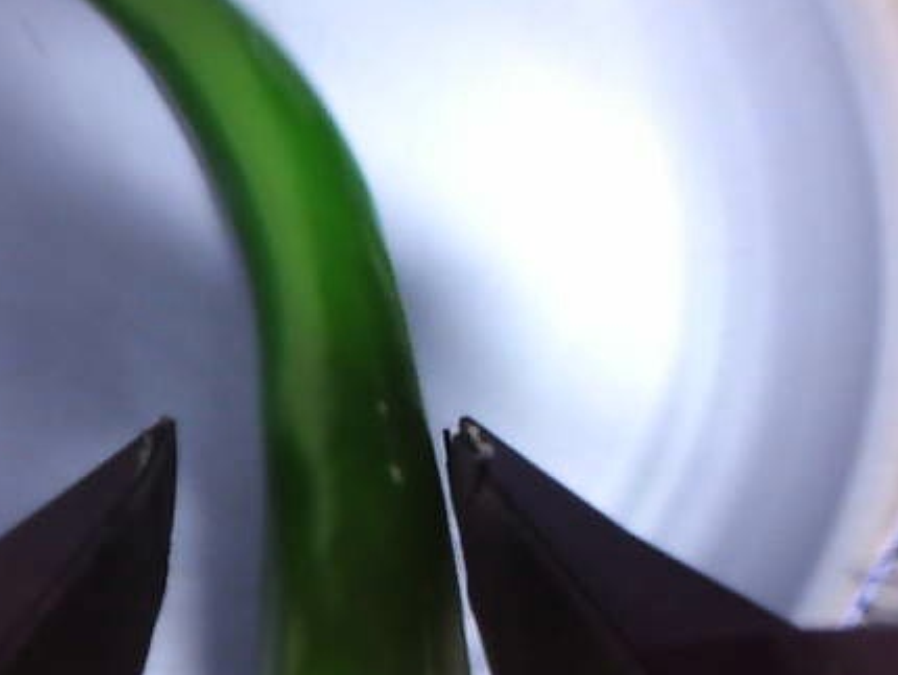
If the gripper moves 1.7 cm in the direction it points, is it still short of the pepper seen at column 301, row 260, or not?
Yes
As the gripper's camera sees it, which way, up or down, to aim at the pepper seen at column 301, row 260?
up
